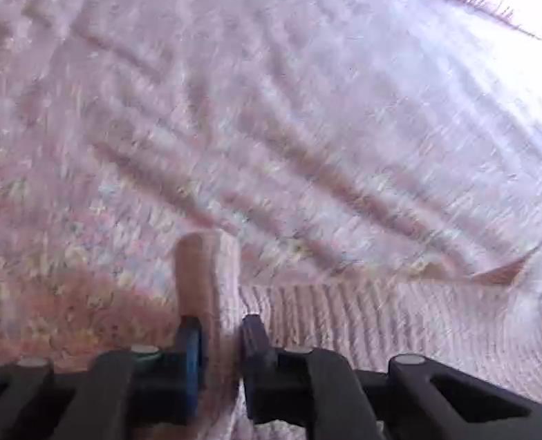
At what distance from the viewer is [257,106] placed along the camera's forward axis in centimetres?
35.8

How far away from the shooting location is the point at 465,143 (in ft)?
1.387

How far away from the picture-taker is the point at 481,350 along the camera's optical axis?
0.199 meters

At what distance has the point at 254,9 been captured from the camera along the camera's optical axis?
1.780 feet

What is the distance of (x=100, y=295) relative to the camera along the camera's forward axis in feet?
0.636

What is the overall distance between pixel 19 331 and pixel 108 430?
0.376 feet

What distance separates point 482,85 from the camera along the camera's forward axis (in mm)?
600

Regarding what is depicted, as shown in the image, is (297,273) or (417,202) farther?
(417,202)

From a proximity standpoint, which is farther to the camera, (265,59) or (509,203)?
(265,59)

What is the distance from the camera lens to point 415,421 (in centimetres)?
8.1

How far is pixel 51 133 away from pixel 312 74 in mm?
243

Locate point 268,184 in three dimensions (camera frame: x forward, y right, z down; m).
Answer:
(0.290, -0.001, -0.020)

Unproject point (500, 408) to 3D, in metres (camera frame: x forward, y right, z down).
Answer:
(0.080, 0.041, 0.033)

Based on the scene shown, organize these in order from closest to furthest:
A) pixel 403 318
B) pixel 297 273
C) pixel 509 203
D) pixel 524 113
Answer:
pixel 403 318 < pixel 297 273 < pixel 509 203 < pixel 524 113

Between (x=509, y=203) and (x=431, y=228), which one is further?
(x=509, y=203)

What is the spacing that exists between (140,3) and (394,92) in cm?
26.7

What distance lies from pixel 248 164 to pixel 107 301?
13.7 cm

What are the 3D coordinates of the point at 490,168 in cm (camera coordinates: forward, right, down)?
(40.0, 18.3, -4.1)

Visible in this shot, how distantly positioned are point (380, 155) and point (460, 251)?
95mm

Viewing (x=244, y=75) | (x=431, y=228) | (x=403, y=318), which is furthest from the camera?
(x=244, y=75)

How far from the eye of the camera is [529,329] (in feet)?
0.716

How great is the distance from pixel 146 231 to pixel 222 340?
0.113 m

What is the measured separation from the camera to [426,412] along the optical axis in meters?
0.077
